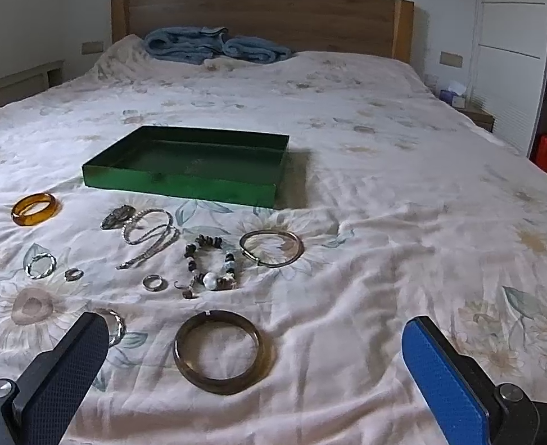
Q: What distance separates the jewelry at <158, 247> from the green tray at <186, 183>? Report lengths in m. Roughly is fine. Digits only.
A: 0.12
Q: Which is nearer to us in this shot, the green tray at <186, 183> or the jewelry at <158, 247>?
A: jewelry
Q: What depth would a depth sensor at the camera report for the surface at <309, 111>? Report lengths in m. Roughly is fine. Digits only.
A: 0.92
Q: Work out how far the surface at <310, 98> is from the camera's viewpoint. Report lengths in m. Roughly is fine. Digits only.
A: 1.06
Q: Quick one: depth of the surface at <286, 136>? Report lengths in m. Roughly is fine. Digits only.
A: 0.63
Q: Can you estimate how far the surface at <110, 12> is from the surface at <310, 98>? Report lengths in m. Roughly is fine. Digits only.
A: 1.66
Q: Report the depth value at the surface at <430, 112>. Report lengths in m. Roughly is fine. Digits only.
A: 1.06
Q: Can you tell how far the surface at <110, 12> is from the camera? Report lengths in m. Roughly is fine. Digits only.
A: 1.76
